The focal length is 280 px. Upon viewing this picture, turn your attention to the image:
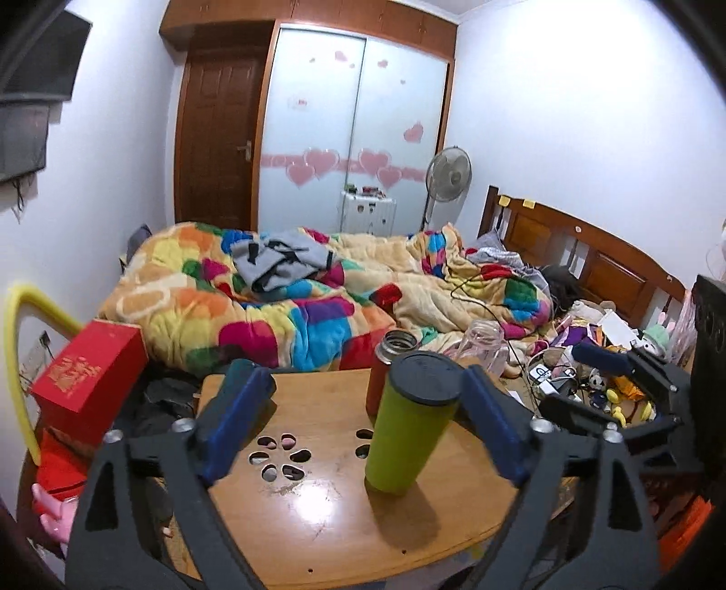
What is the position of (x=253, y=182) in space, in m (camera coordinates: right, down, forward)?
(-0.840, -0.858, 1.911)

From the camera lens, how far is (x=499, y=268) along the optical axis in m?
0.92

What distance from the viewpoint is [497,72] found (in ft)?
4.53

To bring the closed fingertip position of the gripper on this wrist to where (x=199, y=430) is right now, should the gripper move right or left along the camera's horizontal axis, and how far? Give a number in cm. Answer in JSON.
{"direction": "left", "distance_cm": 5.5}

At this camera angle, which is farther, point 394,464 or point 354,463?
point 354,463

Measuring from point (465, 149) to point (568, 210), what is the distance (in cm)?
109.1

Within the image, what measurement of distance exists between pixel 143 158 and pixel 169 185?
61.1 cm

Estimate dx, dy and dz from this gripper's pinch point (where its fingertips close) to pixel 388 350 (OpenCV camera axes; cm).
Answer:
(3.1, 3.4, 20.4)

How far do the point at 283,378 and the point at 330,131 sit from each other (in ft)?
6.78

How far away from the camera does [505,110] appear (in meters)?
1.43

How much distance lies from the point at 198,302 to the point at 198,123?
249.0cm

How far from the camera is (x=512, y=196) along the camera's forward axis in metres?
1.54

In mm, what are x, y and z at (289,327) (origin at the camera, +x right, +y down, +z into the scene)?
(-167, 77, 616)

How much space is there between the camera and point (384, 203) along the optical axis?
1.87 metres

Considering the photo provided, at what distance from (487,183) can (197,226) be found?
5.966 feet

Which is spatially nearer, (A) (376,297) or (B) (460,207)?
(A) (376,297)

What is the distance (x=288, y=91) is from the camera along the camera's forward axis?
167.5cm

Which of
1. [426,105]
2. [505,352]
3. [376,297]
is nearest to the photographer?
[505,352]

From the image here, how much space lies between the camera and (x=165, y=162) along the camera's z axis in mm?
2001

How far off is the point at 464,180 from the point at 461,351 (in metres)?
1.79

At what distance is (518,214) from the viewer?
145.7 cm

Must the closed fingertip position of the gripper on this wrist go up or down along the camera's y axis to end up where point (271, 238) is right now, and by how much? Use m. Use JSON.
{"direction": "up", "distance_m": 0.239}

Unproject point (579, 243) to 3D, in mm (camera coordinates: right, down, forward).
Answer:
(1101, -258, 1087)

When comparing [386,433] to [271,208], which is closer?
[386,433]

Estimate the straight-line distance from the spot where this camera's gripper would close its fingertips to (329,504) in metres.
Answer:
0.24

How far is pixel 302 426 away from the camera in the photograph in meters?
0.35

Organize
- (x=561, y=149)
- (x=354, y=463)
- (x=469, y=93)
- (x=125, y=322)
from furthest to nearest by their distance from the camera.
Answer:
(x=469, y=93)
(x=561, y=149)
(x=125, y=322)
(x=354, y=463)
